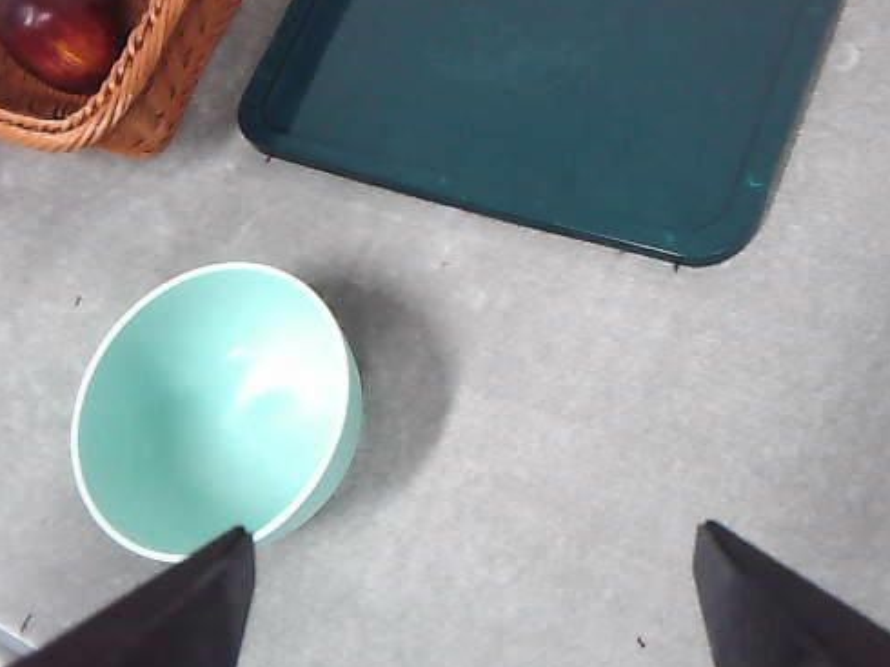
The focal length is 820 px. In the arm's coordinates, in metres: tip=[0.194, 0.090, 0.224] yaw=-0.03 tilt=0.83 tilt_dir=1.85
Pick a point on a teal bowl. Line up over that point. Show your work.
Teal bowl: at (215, 408)
Where the gripper would land: (645, 644)
Offset right in the image ≈ -0.186 m
Offset up in the image ≈ 0.102 m
Image right, in the arm's axes = (cos(yaw), sin(yaw)) = (cos(-0.03), sin(-0.03)) = (1.000, -0.030)
Image up, in the arm's axes = (-sin(yaw), cos(yaw)) = (0.030, 1.000)
Move = offset right × image right + offset up × image up = -0.186 × (1.000, -0.030) + 0.102 × (0.030, 1.000) = (-0.183, 0.108) m
Target = tip + move = (0.194, 0.090) + (-0.183, 0.108) = (0.011, 0.198) m
Distance to move = √((-0.183)² + 0.108²) = 0.212 m
Lined up before moving (within 0.02 m)? 0.212 ≥ 0.02, so no
